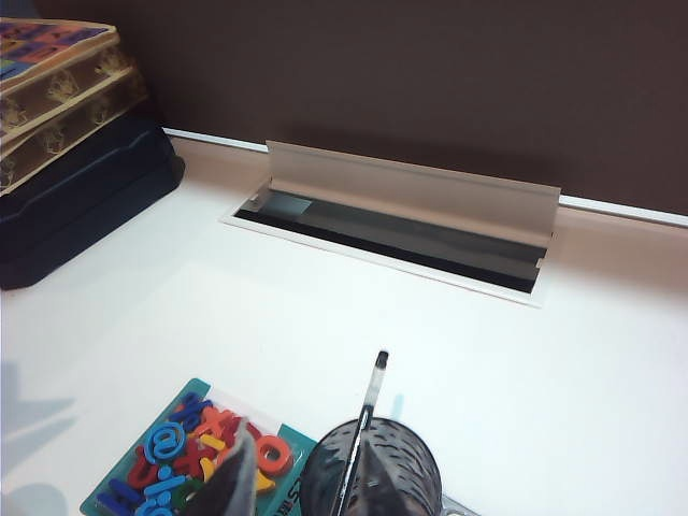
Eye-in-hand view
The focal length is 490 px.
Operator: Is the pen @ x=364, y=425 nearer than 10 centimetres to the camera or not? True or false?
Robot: false
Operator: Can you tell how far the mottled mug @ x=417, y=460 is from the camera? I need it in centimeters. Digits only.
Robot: 26.9
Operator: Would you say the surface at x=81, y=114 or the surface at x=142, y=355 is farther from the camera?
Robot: surface at x=81, y=114
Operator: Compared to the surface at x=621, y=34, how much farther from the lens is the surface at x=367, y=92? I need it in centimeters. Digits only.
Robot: 15.7
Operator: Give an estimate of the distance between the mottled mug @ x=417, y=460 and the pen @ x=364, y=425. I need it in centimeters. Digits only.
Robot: 3.4
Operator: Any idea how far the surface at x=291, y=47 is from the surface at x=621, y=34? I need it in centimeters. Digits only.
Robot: 33.7
